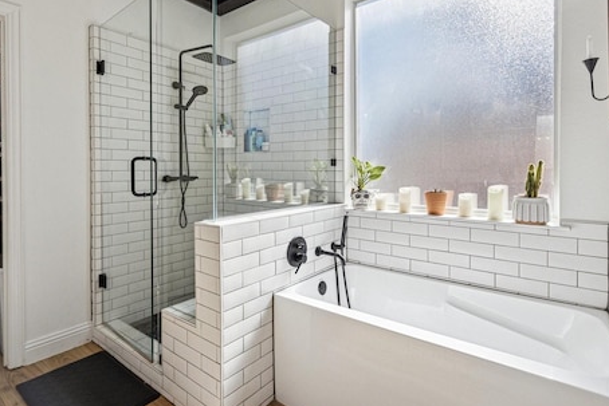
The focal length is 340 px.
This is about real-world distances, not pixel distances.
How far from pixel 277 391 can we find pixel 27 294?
168cm

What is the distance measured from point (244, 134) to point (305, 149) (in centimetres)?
54

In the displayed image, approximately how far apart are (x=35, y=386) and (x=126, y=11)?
2388mm

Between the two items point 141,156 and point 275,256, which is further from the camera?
point 141,156

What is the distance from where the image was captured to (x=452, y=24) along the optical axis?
6.78 ft

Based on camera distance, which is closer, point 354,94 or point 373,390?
point 373,390

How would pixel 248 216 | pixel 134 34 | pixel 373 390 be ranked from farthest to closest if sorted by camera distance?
pixel 134 34
pixel 248 216
pixel 373 390

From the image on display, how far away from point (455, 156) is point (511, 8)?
885 millimetres

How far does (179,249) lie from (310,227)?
2.51 ft

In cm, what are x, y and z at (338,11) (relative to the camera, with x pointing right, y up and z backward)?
(25, 142, -241)

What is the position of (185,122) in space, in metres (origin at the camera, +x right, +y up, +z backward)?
(-0.68, 0.47, -1.93)

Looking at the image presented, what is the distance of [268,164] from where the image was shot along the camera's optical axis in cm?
211

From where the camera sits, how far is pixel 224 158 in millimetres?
1809

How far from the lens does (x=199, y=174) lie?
74.4 inches

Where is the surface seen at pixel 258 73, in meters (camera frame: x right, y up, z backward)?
(-0.28, 0.80, -2.03)

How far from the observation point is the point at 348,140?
248 centimetres

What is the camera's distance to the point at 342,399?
1623 mm

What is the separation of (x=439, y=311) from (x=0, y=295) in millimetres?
2729

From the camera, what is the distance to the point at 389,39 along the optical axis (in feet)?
7.61

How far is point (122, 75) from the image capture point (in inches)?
93.0

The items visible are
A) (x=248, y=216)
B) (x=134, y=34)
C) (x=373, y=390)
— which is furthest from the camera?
(x=134, y=34)

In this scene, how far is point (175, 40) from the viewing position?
6.38 ft

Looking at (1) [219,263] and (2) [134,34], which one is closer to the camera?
(1) [219,263]
